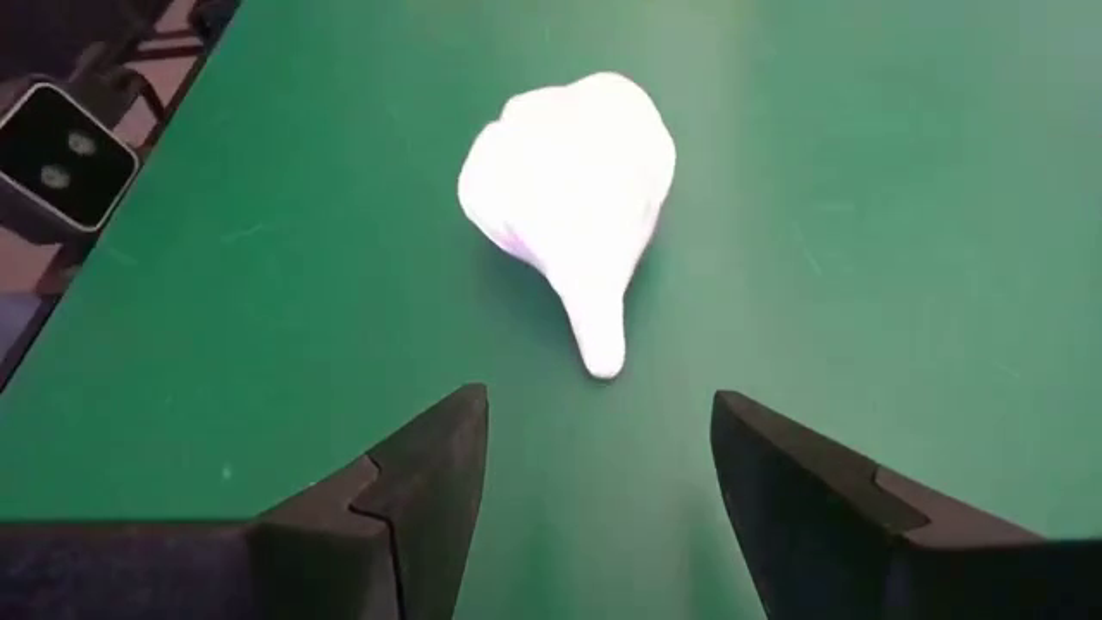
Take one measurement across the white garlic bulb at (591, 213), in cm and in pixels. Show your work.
Real size ≈ 5.1 cm
Edge pixels: (529, 263), (675, 148)
Size in the image = √((675 − 529)² + (263 − 148)²) = 186 px
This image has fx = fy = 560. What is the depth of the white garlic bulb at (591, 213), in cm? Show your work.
Distance = focal length × real size / size in the image = 560 × 5.1 / 186 = 15.4 cm
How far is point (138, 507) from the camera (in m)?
0.156
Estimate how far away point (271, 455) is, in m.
0.158
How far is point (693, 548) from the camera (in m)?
0.129
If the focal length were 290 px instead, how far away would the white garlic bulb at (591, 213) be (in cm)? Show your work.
Distance = focal length × real size / size in the image = 290 × 5.1 / 186 = 8.0 cm
